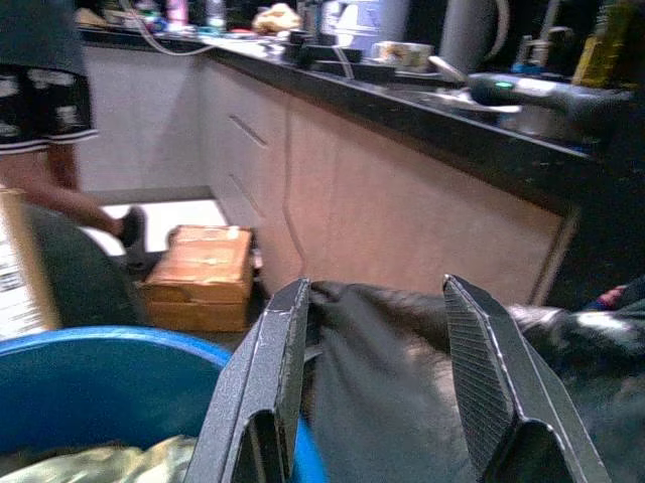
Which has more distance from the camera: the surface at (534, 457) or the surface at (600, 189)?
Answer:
surface at (600, 189)
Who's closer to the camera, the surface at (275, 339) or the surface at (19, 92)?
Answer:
surface at (275, 339)
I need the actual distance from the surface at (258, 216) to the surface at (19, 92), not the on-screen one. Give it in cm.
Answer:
64.1
